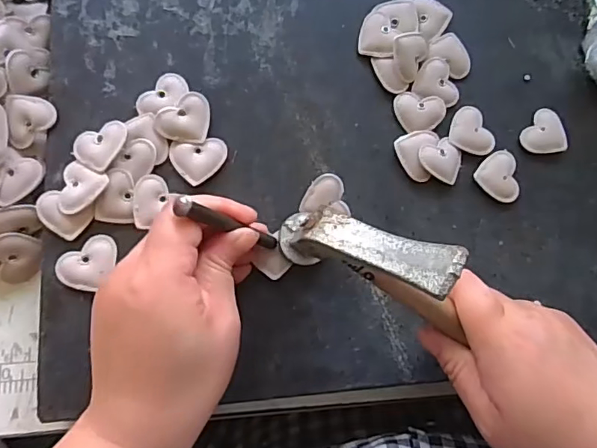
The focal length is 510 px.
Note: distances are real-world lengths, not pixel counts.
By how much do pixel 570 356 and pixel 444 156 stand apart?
0.14 metres

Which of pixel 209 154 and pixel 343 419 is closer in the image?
pixel 209 154

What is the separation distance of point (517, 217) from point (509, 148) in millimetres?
47

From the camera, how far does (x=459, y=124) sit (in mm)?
330

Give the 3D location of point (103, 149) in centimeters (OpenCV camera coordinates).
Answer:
(-11.3, -4.6, 31.1)

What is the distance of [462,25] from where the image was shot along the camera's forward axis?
340mm

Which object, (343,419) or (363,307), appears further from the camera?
(343,419)

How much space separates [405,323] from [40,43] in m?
0.30

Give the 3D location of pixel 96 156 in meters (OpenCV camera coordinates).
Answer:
(-0.117, -0.041, 0.311)

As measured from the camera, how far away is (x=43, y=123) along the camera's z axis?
32.1 centimetres

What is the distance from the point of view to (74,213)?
310 mm

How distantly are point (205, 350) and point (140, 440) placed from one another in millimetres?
46

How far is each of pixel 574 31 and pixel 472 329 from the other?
239 millimetres

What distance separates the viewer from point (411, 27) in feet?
1.09

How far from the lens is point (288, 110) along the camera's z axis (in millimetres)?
331

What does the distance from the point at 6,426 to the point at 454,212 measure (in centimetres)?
30.4

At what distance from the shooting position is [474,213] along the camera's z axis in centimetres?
33.2

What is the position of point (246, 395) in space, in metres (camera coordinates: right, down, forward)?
(-0.028, 0.098, 0.310)

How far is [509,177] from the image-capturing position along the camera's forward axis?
327 millimetres

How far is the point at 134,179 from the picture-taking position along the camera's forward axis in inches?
12.38

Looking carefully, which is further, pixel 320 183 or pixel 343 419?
pixel 343 419
